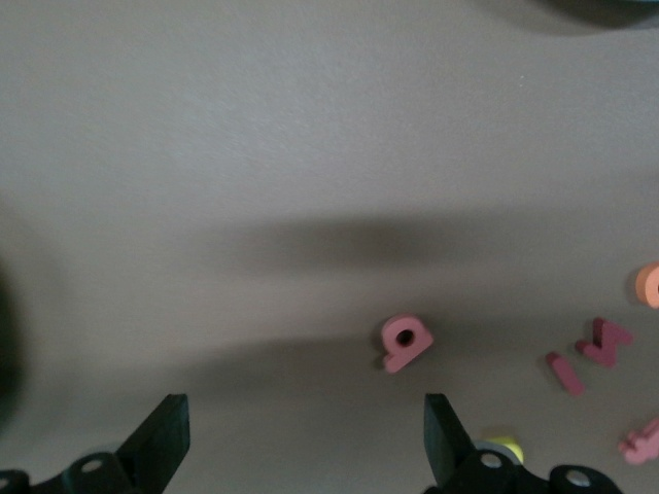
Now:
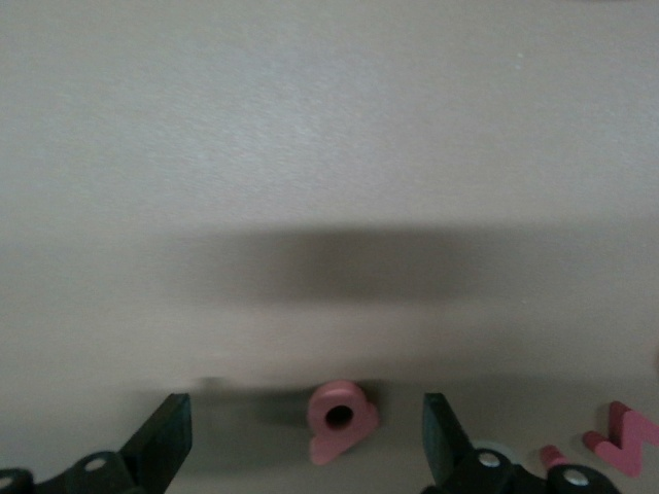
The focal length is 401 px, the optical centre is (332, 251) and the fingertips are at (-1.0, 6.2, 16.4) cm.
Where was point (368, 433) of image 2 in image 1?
[426, 347]
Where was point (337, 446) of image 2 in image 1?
[405, 358]
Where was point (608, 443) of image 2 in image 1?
[592, 345]
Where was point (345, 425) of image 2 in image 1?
[409, 343]
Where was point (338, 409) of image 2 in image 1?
[403, 332]
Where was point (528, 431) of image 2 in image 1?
[537, 344]
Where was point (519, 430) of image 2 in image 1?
[530, 344]
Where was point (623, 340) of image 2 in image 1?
[600, 274]
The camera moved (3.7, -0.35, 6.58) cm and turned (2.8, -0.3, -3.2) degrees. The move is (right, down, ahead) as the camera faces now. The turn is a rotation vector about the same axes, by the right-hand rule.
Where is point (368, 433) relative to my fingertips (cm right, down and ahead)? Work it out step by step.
Match in image 1: (426, 347)
Lens distortion: small
Corrected for the turn = (426, 347) rotated by (-2.8, 0.3, 3.2) degrees = (423, 373)
Disparity in y = 373 - 433 = -60 px
Pixels from centre = 373 - 251 = 122 px
Depth = (focal length * move down - pixels from centre * move ahead) / disparity = (401 * (-0.35) - 122 * 6.58) / (-60) = (-140.35 - 802.76) / (-60) = -943.11 / (-60) = 15.7 cm
Right of the camera = (x - centre x) * depth / focal length = (368 - 332) * 15.7 / 401 = 1.4 cm
Down from the camera = (y - centre y) * depth / focal length = (433 - 251) * 15.7 / 401 = 7.1 cm
From the fingertips = (right, down, depth) - fingertips = (1.4, 7.1, 15.7) - (-1.0, 6.2, 16.4) = (2.4, 0.9, -0.7) cm
Is that point where the fingertips would close? maybe
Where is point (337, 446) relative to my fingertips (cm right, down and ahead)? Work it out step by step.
Match in image 1: (405, 358)
Lens distortion: small
Corrected for the turn = (405, 358) rotated by (-2.8, 0.3, 3.2) degrees = (402, 383)
Disparity in x = 402 - 337 = 65 px
Pixels from centre = 402 - 332 = 70 px
Depth = (focal length * move right - pixels from centre * move ahead) / disparity = (401 * 3.7 - 70 * 6.58) / 65 = (1483.7 - 460.6) / 65 = 1023.1 / 65 = 15.7 cm
Right of the camera = (x - centre x) * depth / focal length = (337 - 332) * 15.7 / 401 = 0.2 cm
Down from the camera = (y - centre y) * depth / focal length = (446 - 251) * 15.7 / 401 = 7.6 cm
From the fingertips = (right, down, depth) - fingertips = (0.2, 7.6, 15.7) - (-1.0, 6.2, 16.4) = (1.2, 1.4, -0.7) cm
Is that point where the fingertips would close? maybe
